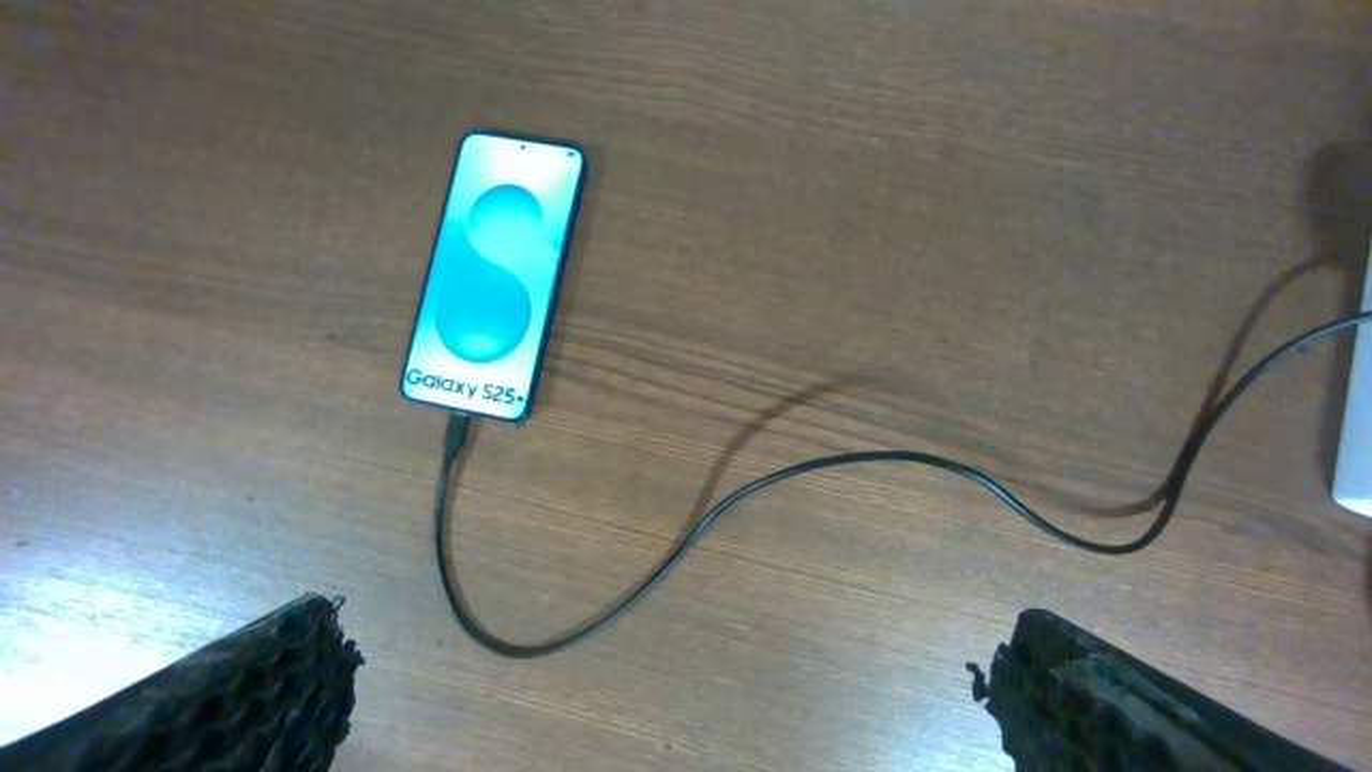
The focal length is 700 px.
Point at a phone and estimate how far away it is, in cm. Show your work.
Location: (483, 320)
Edges: (462, 410), (526, 138)
Span in the image = √((526 - 462)² + (410 - 138)²) = 279 px
Physical span ≈ 15.8 cm
Depth = focal length × physical span / span in the image = 700 × 15.8 / 279 = 39.6 cm
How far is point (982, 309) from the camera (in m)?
0.38
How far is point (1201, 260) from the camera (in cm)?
37.1
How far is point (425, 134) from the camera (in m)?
0.41
